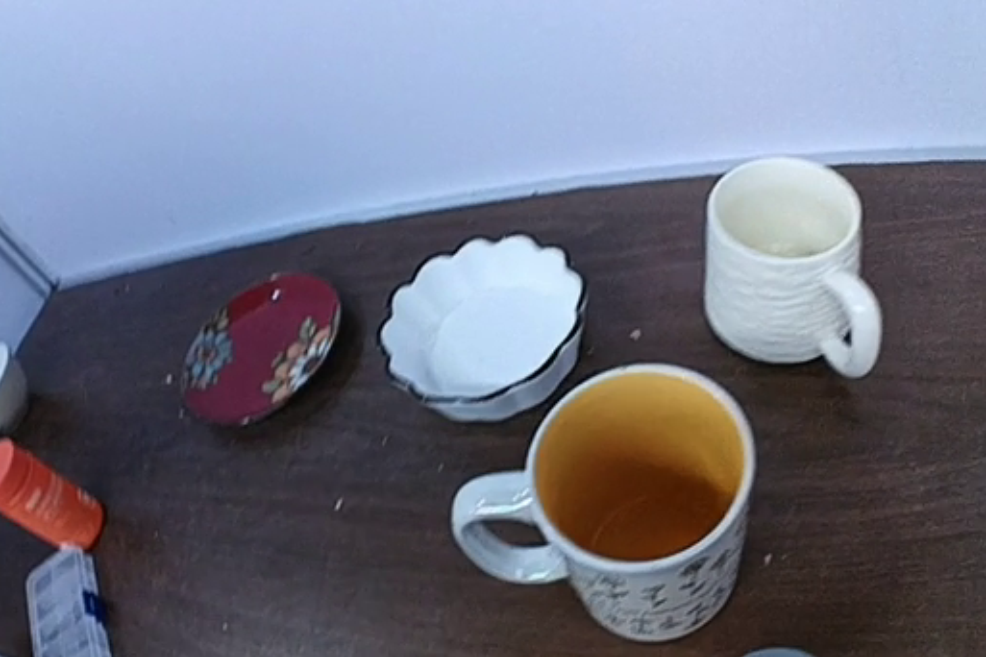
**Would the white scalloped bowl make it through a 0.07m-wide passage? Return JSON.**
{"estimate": false}

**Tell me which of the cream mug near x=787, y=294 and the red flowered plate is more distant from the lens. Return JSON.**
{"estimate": "red flowered plate"}

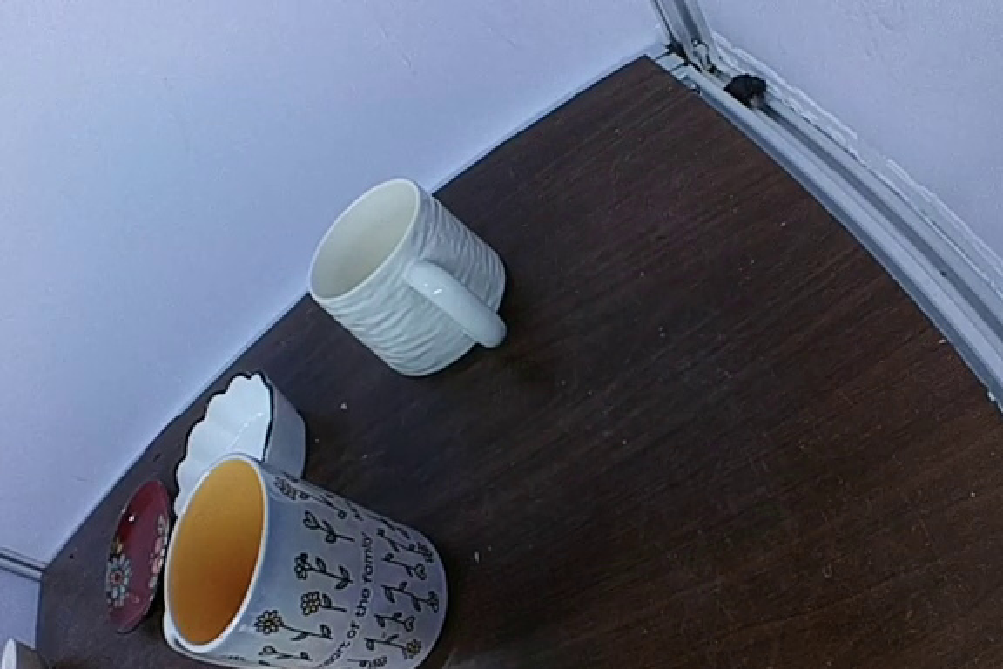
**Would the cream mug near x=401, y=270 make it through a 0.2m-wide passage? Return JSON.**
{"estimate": true}

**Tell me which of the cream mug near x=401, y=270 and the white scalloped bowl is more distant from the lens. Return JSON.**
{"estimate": "white scalloped bowl"}

